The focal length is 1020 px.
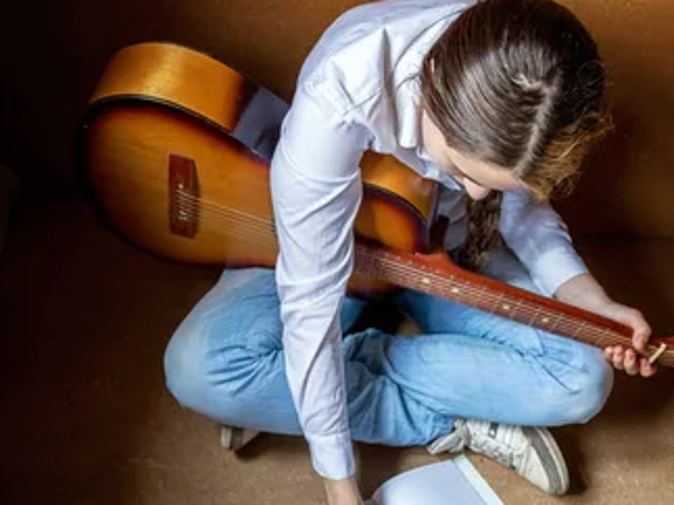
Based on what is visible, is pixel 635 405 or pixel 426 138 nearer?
pixel 426 138

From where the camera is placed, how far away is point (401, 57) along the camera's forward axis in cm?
111

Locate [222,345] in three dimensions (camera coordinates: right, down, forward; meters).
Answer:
(-0.15, 0.12, 1.30)

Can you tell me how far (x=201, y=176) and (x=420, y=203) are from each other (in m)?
0.28

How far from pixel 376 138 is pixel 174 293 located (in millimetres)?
583

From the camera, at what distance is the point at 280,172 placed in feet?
3.68

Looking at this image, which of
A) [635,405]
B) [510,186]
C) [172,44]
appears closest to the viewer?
[510,186]

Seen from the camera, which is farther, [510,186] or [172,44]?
[172,44]

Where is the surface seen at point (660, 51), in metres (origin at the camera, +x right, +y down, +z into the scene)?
(0.47, -0.29, 1.50)

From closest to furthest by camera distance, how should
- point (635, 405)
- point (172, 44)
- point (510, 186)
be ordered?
point (510, 186) → point (172, 44) → point (635, 405)

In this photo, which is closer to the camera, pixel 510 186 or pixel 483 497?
pixel 510 186

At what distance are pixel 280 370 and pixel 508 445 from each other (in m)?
0.33

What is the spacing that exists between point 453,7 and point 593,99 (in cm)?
24

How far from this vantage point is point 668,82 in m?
1.54

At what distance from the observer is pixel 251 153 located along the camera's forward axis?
1.24 meters

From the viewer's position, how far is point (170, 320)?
5.09 feet

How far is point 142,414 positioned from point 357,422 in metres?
0.31

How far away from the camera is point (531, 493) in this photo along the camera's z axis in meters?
1.38

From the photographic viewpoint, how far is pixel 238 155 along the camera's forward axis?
1.25 meters

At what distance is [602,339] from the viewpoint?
4.14ft

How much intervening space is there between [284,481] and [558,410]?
38 centimetres

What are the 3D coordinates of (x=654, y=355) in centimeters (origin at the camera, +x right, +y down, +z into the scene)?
(39, 13, 125)

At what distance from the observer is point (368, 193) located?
1220 mm
